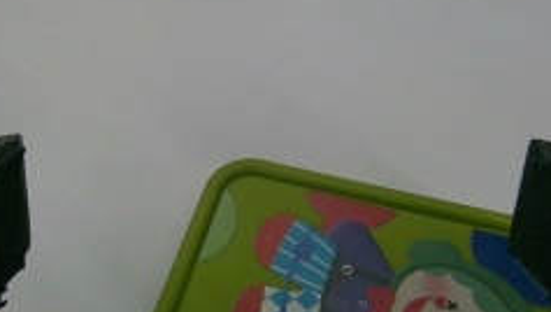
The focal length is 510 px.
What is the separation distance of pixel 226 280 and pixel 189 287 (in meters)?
0.011

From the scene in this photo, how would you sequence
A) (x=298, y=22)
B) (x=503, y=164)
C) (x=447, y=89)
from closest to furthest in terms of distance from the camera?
(x=503, y=164)
(x=447, y=89)
(x=298, y=22)

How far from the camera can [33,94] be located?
199mm

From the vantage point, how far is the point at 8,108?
0.194 m

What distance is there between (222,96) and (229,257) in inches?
2.95

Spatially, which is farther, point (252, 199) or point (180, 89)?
point (180, 89)

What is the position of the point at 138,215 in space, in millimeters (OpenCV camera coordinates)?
(-46, 20, 167)

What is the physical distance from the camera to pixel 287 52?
0.217 metres

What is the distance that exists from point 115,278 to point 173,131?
5.9 cm

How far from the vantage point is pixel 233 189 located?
0.531ft

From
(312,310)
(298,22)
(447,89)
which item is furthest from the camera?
(298,22)

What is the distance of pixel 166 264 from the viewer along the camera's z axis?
0.157 meters

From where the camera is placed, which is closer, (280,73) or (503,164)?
(503,164)

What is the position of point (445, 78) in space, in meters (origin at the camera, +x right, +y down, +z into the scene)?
(0.068, -0.032, 0.210)

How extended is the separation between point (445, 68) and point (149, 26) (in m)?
0.130

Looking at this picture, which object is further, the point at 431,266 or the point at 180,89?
the point at 180,89

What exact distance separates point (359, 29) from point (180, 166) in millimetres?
105

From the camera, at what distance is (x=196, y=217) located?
155mm

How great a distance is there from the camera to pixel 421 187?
7.01 inches

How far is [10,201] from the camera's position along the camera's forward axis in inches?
3.09

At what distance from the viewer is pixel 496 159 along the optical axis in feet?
0.611

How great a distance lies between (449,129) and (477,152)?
0.013 meters

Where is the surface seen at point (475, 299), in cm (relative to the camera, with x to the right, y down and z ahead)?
(5.2, 3.8, 14.4)
